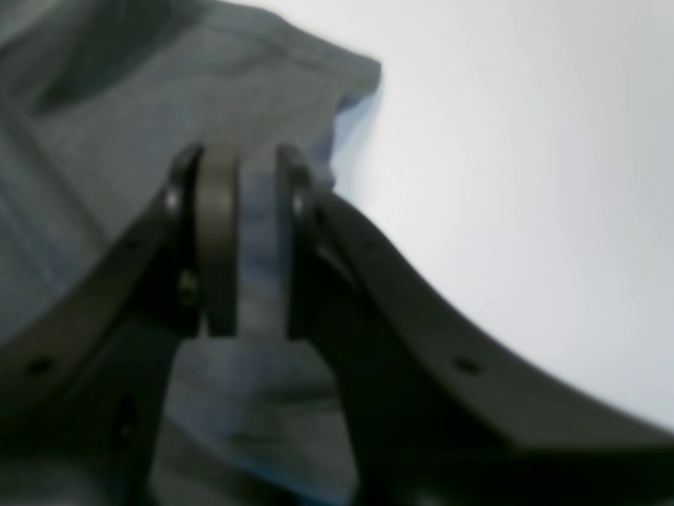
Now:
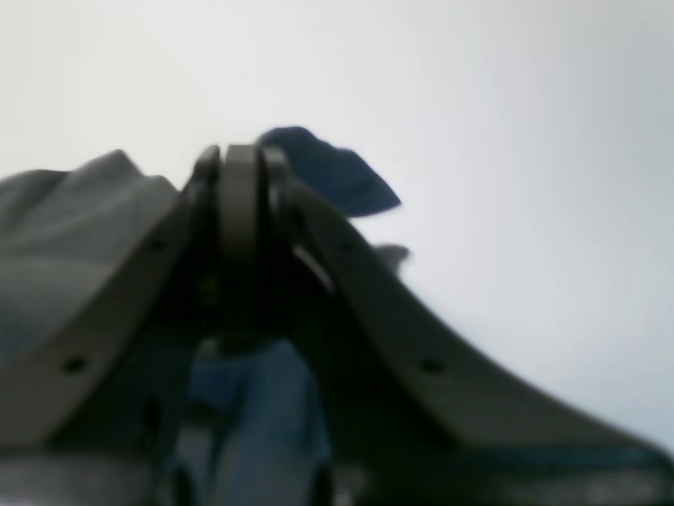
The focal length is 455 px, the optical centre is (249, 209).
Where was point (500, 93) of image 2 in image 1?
[671, 213]
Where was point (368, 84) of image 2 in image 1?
[498, 168]
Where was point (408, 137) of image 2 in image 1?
[532, 267]
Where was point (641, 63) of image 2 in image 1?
out of view
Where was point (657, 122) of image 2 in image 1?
out of view
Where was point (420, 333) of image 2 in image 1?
on the gripper
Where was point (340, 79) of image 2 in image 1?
[461, 152]
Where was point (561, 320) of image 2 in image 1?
out of view
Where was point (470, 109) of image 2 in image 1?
[625, 234]
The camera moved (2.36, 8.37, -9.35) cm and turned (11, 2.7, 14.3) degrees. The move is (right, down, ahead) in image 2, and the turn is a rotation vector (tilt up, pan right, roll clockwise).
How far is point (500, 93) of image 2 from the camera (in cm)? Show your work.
Same point in image 1: (671, 213)
Lens distortion: small
With the camera's turn undone = (671, 213) rotated by (-11, -2.7, -14.3) degrees = (631, 200)
Disparity in x = 631 - 500 = 131 px
Pixels from centre = 631 - 249 = 382 px
Depth = (focal length * move right - pixels from centre * move ahead) / disparity = (455 * 2.36 - 382 * (-9.35)) / 131 = (1073.8 - (-3571.7)) / 131 = 4645.5 / 131 = 35.5 cm
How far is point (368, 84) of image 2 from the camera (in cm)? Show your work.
Same point in image 1: (498, 168)
Lens distortion: small
With the camera's turn undone = (498, 168) rotated by (-11, -2.7, -14.3) degrees = (462, 199)
Disparity in y = 199 - 84 = 115 px
Pixels from centre = 199 - 209 = -10 px
Depth = (focal length * move down - pixels from centre * move ahead) / disparity = (455 * 8.37 - (-10) * (-9.35)) / 115 = (3808.35 - 93.5) / 115 = 3714.85 / 115 = 32.3 cm
